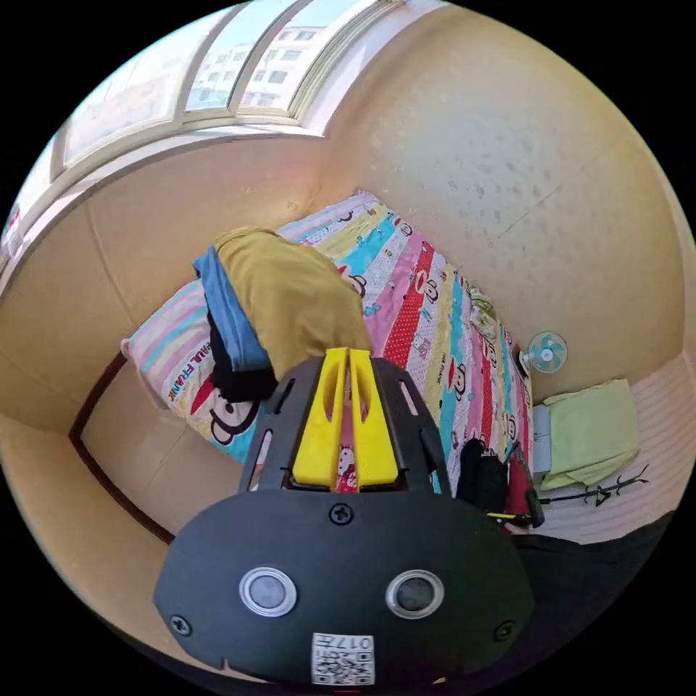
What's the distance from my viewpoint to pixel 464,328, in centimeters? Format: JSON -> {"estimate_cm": 112.2}
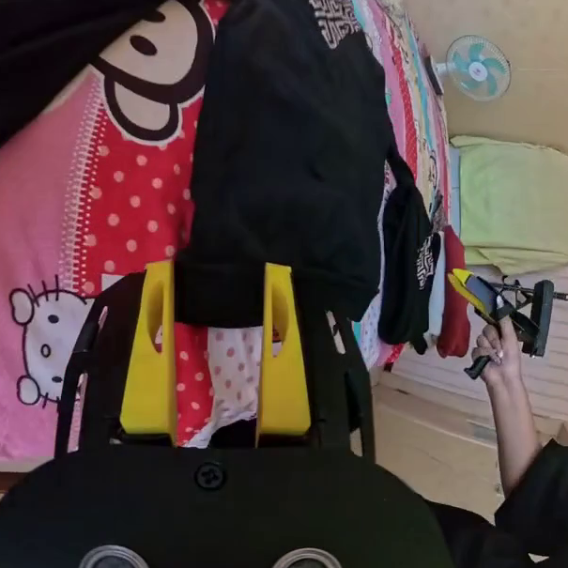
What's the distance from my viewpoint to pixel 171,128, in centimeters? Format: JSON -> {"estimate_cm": 16.4}
